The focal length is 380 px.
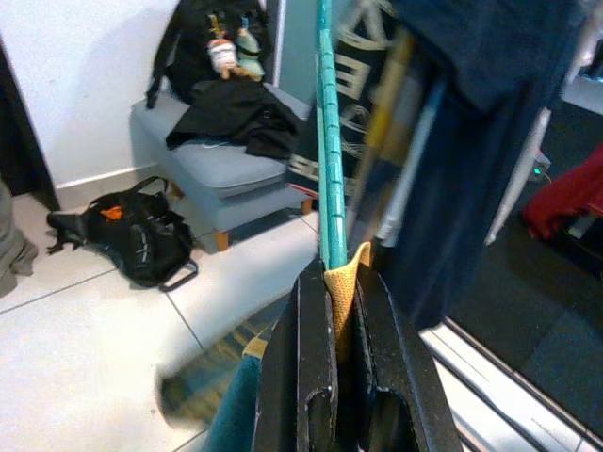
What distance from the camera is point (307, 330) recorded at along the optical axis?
7.2 cm

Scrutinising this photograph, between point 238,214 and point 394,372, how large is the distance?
40.81 inches

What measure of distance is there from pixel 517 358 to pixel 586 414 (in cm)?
17.7

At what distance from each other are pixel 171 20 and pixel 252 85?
1.085 feet

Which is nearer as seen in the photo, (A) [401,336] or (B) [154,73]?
(A) [401,336]

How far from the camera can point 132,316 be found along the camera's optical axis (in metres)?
1.005

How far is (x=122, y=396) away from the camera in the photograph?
854 millimetres

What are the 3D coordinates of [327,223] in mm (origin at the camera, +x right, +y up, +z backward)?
(6, -1, -90)

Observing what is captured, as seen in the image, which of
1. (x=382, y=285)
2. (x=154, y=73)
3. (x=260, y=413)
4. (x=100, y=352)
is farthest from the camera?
(x=154, y=73)

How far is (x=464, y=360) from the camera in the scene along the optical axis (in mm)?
1002

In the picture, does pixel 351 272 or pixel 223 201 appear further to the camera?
pixel 223 201

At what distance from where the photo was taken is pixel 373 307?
7.9 centimetres

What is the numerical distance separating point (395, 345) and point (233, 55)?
1.152 metres

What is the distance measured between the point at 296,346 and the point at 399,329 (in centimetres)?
2.1

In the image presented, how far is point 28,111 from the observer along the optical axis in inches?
41.88

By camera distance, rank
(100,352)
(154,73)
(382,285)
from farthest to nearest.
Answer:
(154,73) → (100,352) → (382,285)

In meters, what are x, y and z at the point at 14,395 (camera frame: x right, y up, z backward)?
(-0.624, -0.392, -0.834)

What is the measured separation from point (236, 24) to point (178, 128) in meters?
0.374

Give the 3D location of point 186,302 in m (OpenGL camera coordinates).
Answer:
(-0.316, -0.236, -1.055)

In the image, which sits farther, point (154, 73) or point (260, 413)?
point (154, 73)

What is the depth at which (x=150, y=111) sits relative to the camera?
1.157m

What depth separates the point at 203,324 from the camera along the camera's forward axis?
3.313 feet

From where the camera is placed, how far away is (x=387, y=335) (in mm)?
73
